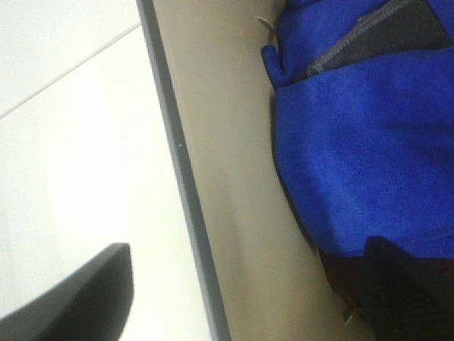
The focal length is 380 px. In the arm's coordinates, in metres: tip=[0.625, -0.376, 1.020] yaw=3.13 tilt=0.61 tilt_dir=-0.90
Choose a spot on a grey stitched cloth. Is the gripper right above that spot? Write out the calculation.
Grey stitched cloth: pixel (404, 26)
Going straight down, the gripper lands at: (333, 232)
Gap right in the image ≈ 0.054 m
Gap up in the image ≈ 0.167 m
Image right, in the arm's axes = (cos(yaw), sin(yaw)) = (cos(3.13), sin(3.13)) = (-1.000, 0.012)
Image up, in the arm's axes = (-sin(yaw), cos(yaw)) = (-0.012, -1.000)
Move = gap right × image right + gap up × image up = 0.054 × (-1.000, 0.012) + 0.167 × (-0.012, -1.000) = (-0.056, -0.166) m
Target = tip + move = (0.625, -0.376) + (-0.056, -0.166) = (0.569, -0.542) m
Distance to move = √((-0.056)² + (-0.166)²) = 0.175 m
Lined up (within 0.02 m)? 0.175 ≥ 0.02, so no
